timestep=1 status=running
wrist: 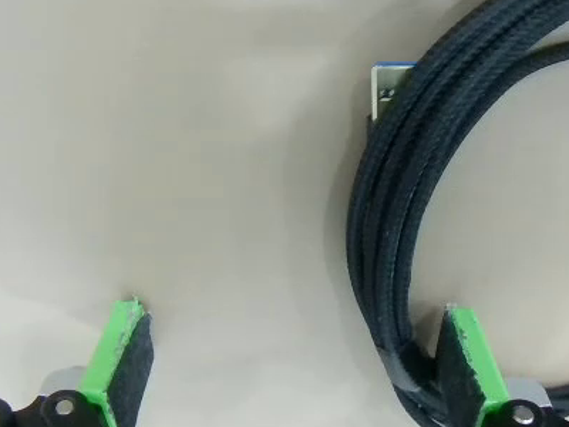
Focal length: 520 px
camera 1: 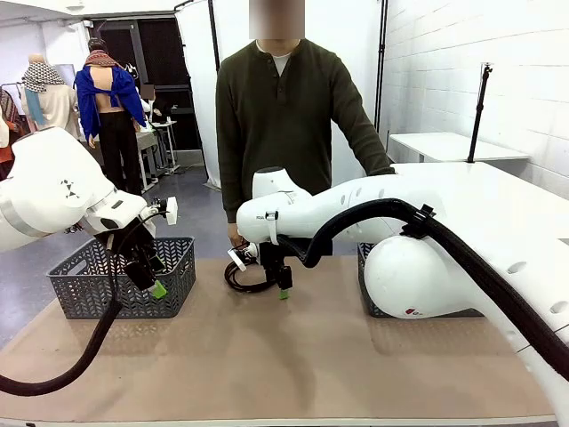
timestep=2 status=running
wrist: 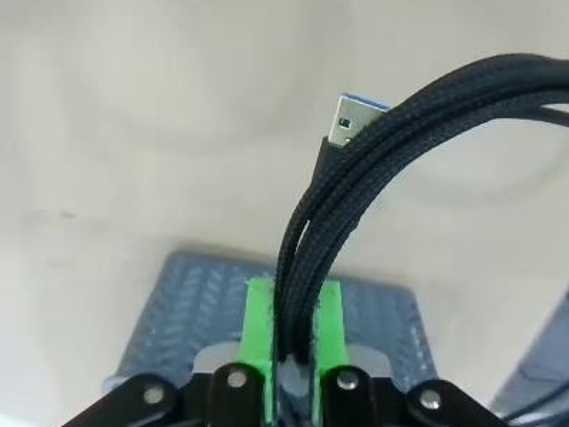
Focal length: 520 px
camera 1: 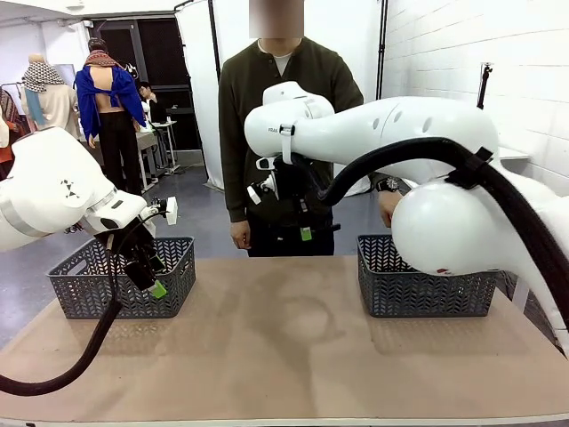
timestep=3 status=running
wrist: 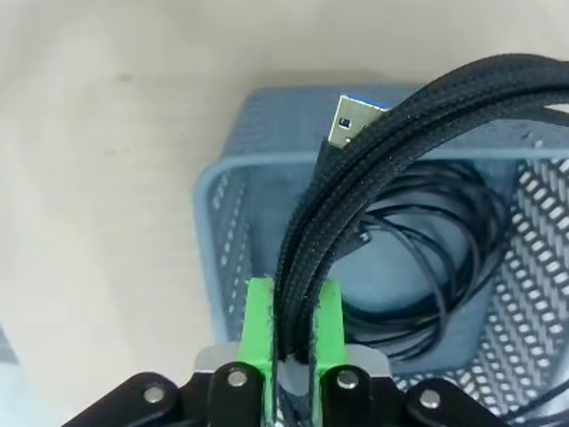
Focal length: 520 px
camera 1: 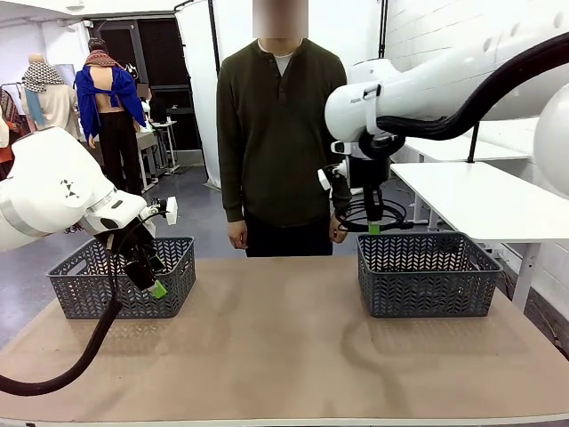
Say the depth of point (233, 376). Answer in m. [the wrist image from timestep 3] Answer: 0.104 m
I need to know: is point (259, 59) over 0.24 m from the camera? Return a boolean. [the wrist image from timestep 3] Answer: true
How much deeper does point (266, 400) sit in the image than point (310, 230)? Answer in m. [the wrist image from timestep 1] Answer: 0.032 m
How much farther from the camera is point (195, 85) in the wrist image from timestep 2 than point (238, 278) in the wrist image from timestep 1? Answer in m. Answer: 0.167 m
